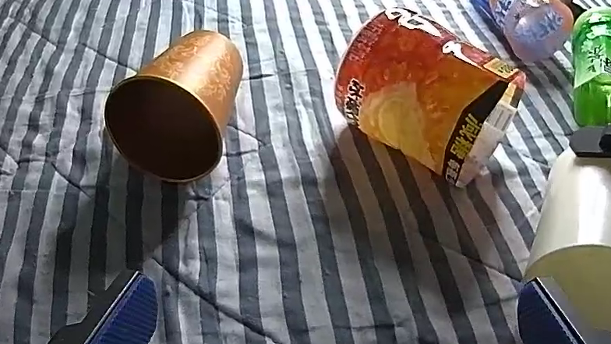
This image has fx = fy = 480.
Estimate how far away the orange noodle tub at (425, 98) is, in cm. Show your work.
Real span ~ 7.7 cm
Edge pixels: (393, 148), (456, 36)
Span in the image = sqrt((456 - 393)**2 + (148 - 36)**2) = 129 px
Depth = focal length * real span / span in the image = 480 * 7.7 / 129 = 28.7 cm
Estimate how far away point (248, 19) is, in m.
0.42
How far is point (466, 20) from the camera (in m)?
0.46
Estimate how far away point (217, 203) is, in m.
0.28
